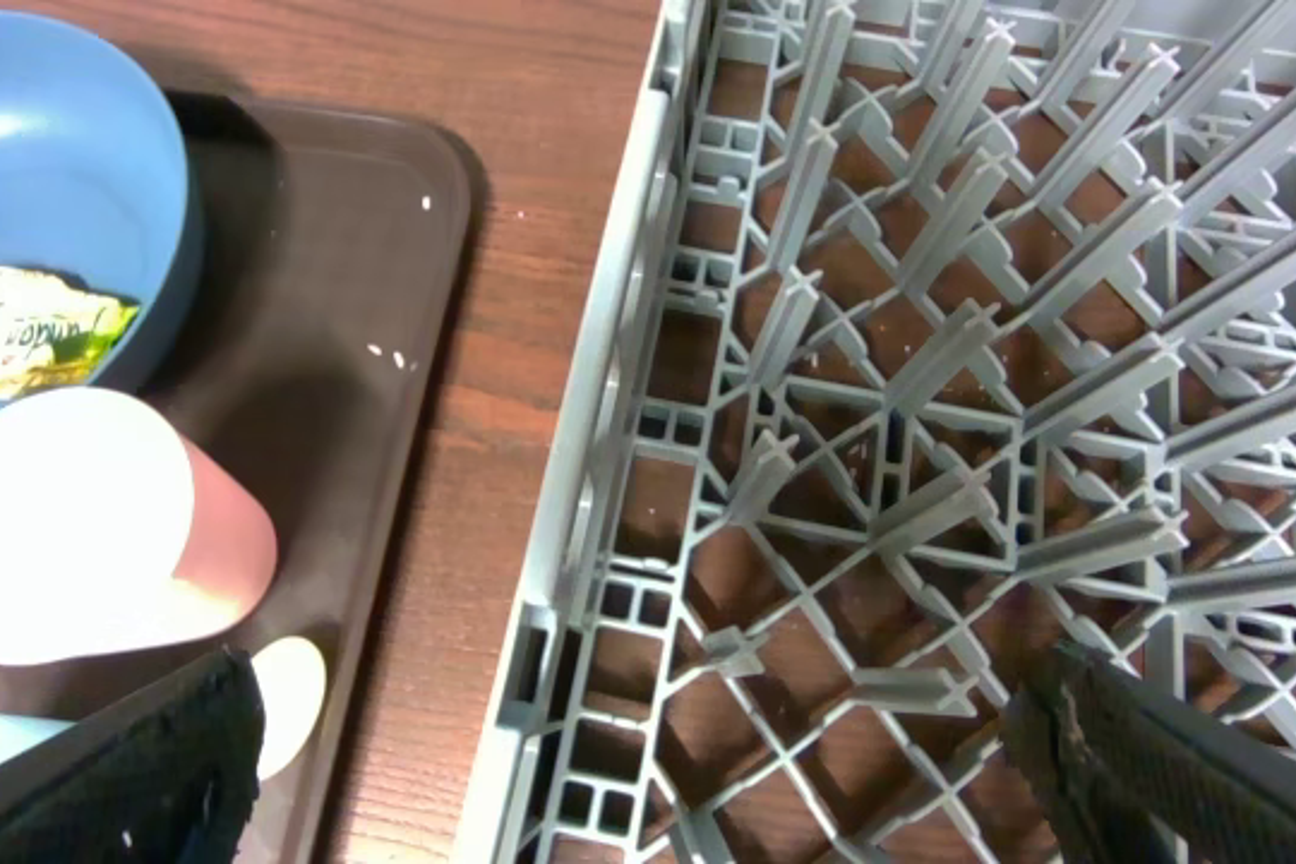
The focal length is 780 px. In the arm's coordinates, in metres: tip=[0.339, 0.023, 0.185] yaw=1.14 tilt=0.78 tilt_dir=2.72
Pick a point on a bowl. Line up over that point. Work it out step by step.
Bowl: at (30, 176)
Spot straight below the gripper: (634, 715)
Gap right in the picture ≈ -0.268 m
Gap up in the picture ≈ 0.221 m
Picture right, in the arm's axes = (cos(yaw), sin(yaw)) = (cos(1.14), sin(1.14)) = (0.418, 0.909)
Picture up, in the arm's axes = (-sin(yaw), cos(yaw)) = (-0.909, 0.418)
Move = gap right × picture right + gap up × picture up = -0.268 × (0.418, 0.909) + 0.221 × (-0.909, 0.418) = (-0.313, -0.151) m
New position = tip + move = (0.339, 0.023) + (-0.313, -0.151) = (0.026, -0.128) m
Length of the move = √((-0.313)² + (-0.151)²) = 0.348 m
Lined up before the move (within 0.02 m)? 0.348 ≥ 0.02, so no
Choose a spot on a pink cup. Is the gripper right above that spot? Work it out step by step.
Pink cup: at (94, 548)
Spot straight below the gripper: (634, 715)
Gap right in the picture ≈ -0.145 m
Gap up in the picture ≈ 0.041 m
Picture right, in the arm's axes = (cos(yaw), sin(yaw)) = (cos(1.14), sin(1.14)) = (0.418, 0.909)
Picture up, in the arm's axes = (-sin(yaw), cos(yaw)) = (-0.909, 0.418)
Move = gap right × picture right + gap up × picture up = -0.145 × (0.418, 0.909) + 0.041 × (-0.909, 0.418) = (-0.098, -0.115) m
New position = tip + move = (0.339, 0.023) + (-0.098, -0.115) = (0.241, -0.092) m
Length of the move = √((-0.098)² + (-0.115)²) = 0.151 m
Lined up (within 0.02 m)? 0.151 ≥ 0.02, so no
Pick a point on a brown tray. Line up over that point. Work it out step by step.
Brown tray: at (330, 255)
Spot straight below the gripper: (634, 715)
Gap right in the picture ≈ -0.131 m
Gap up in the picture ≈ 0.185 m
Picture right, in the arm's axes = (cos(yaw), sin(yaw)) = (cos(1.14), sin(1.14)) = (0.418, 0.909)
Picture up, in the arm's axes = (-sin(yaw), cos(yaw)) = (-0.909, 0.418)
Move = gap right × picture right + gap up × picture up = -0.131 × (0.418, 0.909) + 0.185 × (-0.909, 0.418) = (-0.223, -0.042) m
New position = tip + move = (0.339, 0.023) + (-0.223, -0.042) = (0.116, -0.019) m
Length of the move = √((-0.223)² + (-0.042)²) = 0.227 m
Lined up before the move (within 0.02 m)? 0.227 ≥ 0.02, so no
